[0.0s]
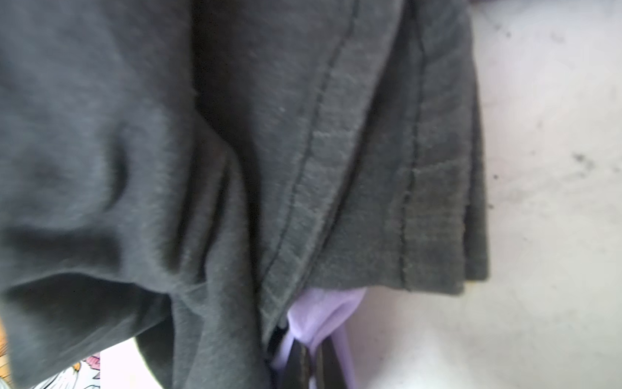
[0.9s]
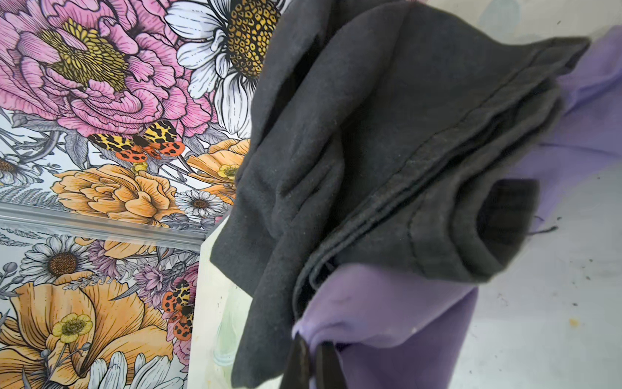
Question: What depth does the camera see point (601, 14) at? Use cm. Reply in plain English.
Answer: The depth is 16.7 centimetres.

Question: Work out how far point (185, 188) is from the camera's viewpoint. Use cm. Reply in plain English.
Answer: I'd say 60.1 centimetres.

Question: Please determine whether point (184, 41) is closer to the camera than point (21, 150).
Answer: Yes

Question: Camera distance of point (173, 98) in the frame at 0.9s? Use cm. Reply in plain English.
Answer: It's roughly 40.3 centimetres from the lens.

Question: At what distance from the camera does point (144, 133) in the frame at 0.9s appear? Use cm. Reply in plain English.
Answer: Around 45.4 centimetres.

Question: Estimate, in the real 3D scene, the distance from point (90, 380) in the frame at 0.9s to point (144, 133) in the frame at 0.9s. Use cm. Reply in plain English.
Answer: It comes to 53.3 centimetres.

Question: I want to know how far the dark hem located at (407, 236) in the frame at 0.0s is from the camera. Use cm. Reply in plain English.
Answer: It's about 7.1 centimetres away.

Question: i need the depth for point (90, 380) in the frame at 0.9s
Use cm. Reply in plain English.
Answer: Depth: 54.5 centimetres.

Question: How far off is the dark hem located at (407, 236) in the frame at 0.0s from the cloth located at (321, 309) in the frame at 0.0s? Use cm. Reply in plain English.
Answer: Roughly 3.9 centimetres in a straight line.

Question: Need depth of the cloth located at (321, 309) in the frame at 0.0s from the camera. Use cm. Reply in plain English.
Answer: Its depth is about 8.6 centimetres.

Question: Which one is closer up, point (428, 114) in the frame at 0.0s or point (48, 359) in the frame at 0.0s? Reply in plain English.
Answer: Point (428, 114) in the frame at 0.0s is closest.

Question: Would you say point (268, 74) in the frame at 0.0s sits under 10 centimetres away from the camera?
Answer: Yes

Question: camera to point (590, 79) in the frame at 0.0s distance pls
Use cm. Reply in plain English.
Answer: Depth: 6.8 centimetres.

